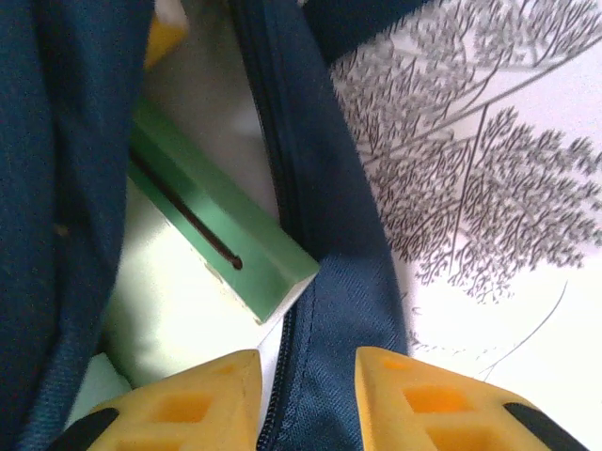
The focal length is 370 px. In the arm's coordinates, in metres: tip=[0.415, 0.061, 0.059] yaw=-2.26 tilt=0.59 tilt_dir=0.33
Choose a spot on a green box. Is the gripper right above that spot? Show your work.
Green box: at (227, 236)
Spot straight below the gripper: (361, 314)
Gap right in the image ≈ -0.029 m
Gap up in the image ≈ 0.031 m
Image right, in the arm's axes = (cos(yaw), sin(yaw)) = (cos(-2.26), sin(-2.26)) = (-0.636, -0.772)
Image up, in the arm's axes = (-sin(yaw), cos(yaw)) = (0.772, -0.636)
Move = gap right × image right + gap up × image up = -0.029 × (-0.636, -0.772) + 0.031 × (0.772, -0.636) = (0.042, 0.003) m
Goal = tip + move = (0.415, 0.061) + (0.042, 0.003) = (0.457, 0.064) m
Length of the move = √(0.042² + 0.003²) = 0.042 m
Lined up (within 0.02 m)? 0.042 ≥ 0.02, so no
